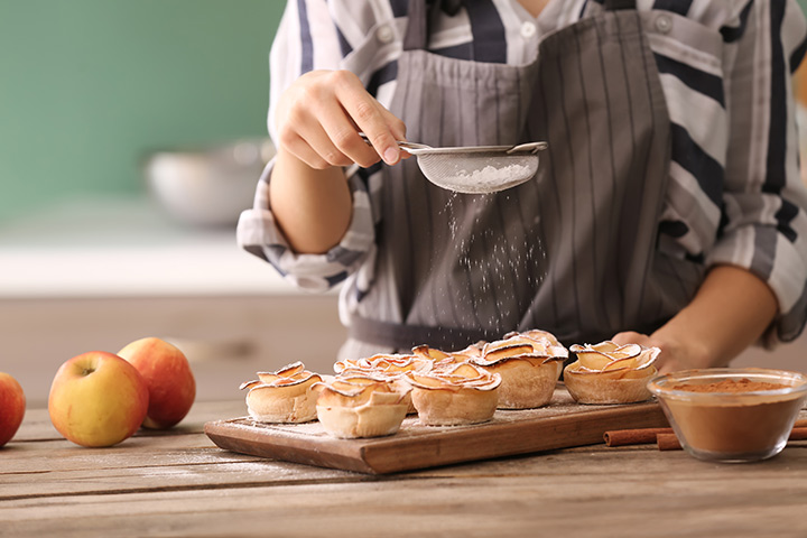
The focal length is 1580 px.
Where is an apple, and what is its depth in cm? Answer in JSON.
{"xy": [98, 399], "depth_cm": 120.9}
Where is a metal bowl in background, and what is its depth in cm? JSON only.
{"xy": [207, 181], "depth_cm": 230.1}
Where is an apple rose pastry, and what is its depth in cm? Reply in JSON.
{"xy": [610, 372], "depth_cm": 120.4}
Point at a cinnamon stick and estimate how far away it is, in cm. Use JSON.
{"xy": [633, 436], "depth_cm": 113.4}
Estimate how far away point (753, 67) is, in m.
1.510
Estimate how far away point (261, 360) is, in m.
2.106
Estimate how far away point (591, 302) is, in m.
1.459
